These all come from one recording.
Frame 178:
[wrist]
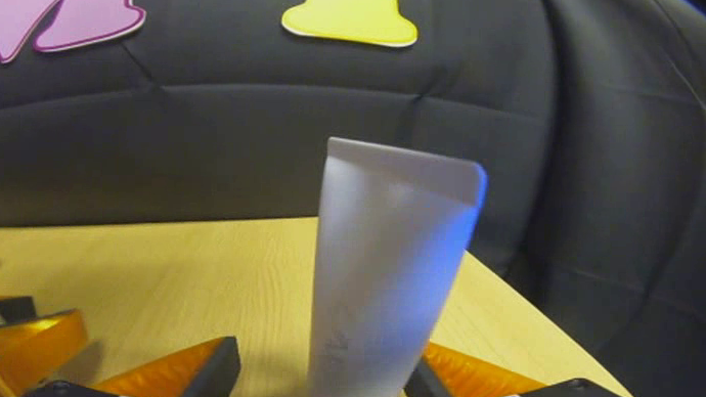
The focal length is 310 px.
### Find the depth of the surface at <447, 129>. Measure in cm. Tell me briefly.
The camera is 40.7 cm from the surface at <447, 129>.

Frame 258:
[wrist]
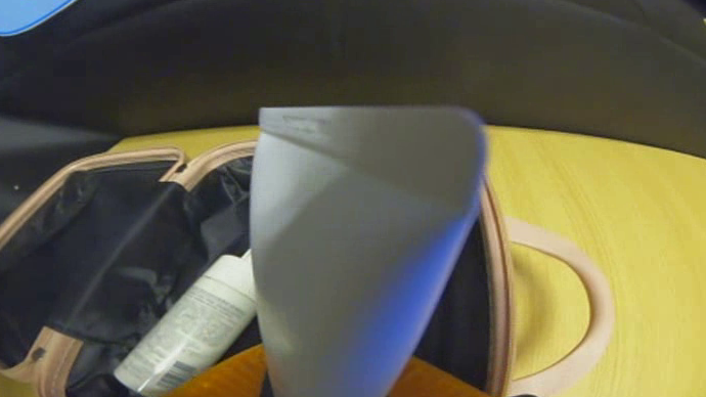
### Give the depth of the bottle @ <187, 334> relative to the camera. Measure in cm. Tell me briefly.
Close to 13.2 cm.

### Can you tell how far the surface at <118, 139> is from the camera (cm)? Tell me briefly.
Maybe 50.2 cm.

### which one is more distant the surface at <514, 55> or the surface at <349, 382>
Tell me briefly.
Probably the surface at <514, 55>.

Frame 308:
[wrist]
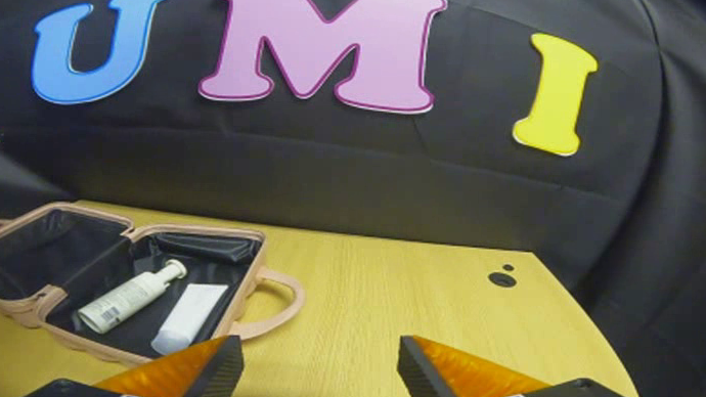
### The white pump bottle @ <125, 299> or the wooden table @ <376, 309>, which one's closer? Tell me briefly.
The white pump bottle, it seems.

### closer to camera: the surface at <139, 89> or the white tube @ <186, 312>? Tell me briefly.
The white tube @ <186, 312> sits closer.

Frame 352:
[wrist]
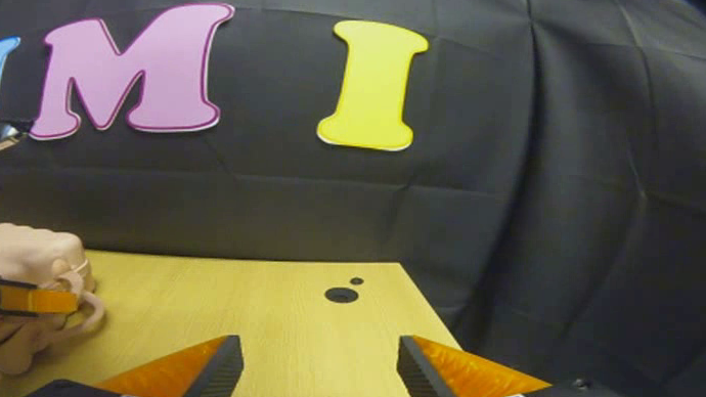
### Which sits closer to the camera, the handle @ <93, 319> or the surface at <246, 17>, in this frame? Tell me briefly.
Should be the handle @ <93, 319>.

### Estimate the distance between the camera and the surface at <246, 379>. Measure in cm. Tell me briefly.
26.3 cm.

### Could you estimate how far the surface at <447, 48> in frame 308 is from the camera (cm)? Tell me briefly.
I'd estimate 42.3 cm.

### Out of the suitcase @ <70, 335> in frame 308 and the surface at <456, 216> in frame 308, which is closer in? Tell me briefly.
That's the suitcase @ <70, 335> in frame 308.

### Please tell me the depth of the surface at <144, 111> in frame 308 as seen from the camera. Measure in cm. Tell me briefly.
It's roughly 45.0 cm from the lens.

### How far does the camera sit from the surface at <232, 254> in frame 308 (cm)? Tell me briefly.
Roughly 43.5 cm.

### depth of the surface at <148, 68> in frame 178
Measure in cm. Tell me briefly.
I'd estimate 26.0 cm.

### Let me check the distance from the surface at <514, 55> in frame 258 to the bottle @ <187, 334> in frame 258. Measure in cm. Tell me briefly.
Roughly 39.2 cm.

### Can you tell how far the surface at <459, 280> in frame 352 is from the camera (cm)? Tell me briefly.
69.3 cm, roughly.

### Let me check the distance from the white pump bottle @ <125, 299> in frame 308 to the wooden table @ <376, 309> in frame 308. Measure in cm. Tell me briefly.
~33.6 cm

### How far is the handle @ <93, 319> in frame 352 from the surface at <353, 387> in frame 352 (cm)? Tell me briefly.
I get 34.9 cm.

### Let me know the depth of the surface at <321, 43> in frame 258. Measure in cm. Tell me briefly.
It's about 29.3 cm away.

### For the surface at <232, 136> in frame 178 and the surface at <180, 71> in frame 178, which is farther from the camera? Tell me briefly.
The surface at <232, 136> in frame 178 lies farther out.

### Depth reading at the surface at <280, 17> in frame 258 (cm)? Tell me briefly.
Somewhere near 26.2 cm.

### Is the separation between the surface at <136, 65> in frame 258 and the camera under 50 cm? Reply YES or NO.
YES

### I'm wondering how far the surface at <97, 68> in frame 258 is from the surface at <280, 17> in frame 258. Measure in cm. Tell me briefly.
They're about 33.2 cm apart.

